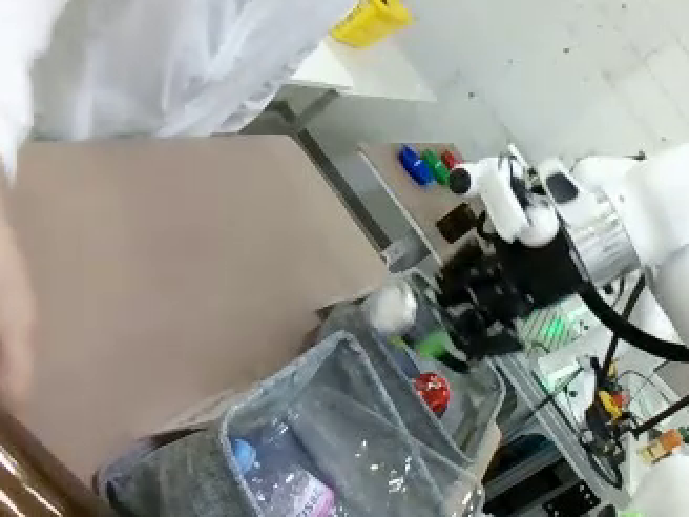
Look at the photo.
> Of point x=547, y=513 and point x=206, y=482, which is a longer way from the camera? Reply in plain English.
Out of point x=547, y=513 and point x=206, y=482, the one further from the camera is point x=547, y=513.
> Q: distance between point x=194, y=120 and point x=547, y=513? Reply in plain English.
In the real scene, point x=194, y=120 and point x=547, y=513 are separated by 158.6cm, point to point.
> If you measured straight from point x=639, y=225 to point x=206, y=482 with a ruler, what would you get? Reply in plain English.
The distance from point x=639, y=225 to point x=206, y=482 is 44.2cm.
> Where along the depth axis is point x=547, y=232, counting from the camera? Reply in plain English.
From the lens, point x=547, y=232 is about 66.2cm away.
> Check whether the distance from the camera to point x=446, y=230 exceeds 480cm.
No.
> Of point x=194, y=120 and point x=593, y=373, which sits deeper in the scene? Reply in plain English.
Between point x=593, y=373 and point x=194, y=120, the one that lies farther from the camera is point x=593, y=373.
